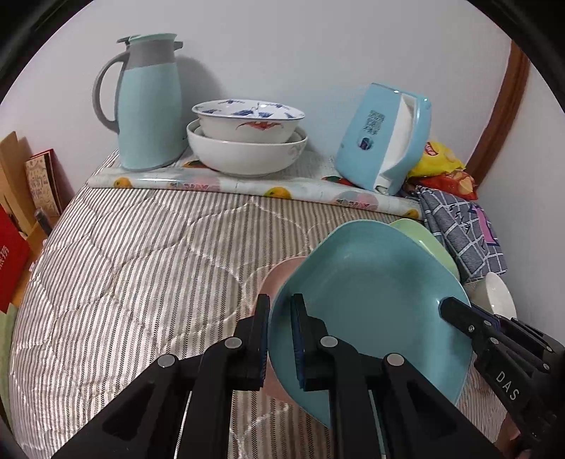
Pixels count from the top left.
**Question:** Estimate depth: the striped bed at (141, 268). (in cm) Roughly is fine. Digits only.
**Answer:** 20

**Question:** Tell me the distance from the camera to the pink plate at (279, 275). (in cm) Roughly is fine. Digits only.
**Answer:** 21

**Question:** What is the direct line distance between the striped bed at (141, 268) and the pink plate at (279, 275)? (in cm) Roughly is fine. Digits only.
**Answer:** 15

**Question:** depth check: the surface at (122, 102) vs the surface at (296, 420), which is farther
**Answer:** surface at (122, 102)

